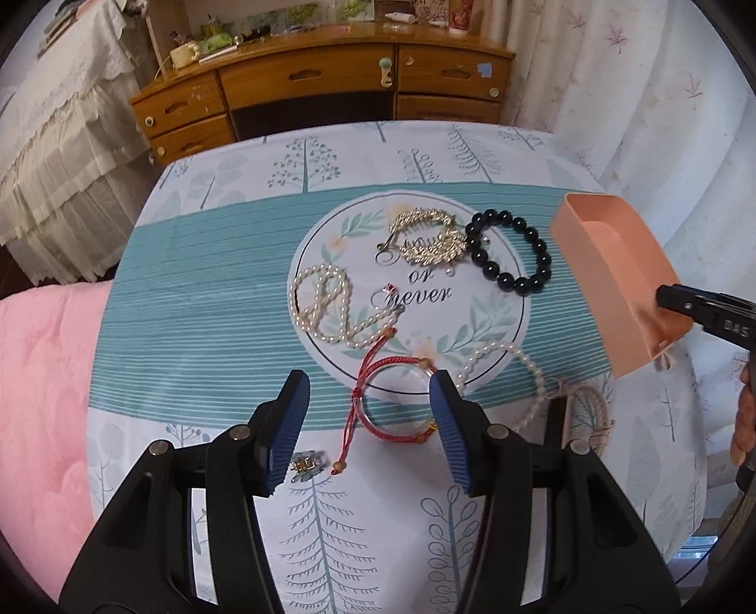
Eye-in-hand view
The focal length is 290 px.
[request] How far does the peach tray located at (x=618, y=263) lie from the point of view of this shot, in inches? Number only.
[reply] 9.4
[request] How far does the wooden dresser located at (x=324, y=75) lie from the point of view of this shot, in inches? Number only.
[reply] 24.5
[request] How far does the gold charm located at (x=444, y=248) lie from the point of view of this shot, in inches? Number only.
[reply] 9.2
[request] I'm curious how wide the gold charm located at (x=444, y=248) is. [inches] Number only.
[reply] 2.6
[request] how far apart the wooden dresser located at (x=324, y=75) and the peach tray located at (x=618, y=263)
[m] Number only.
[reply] 0.802
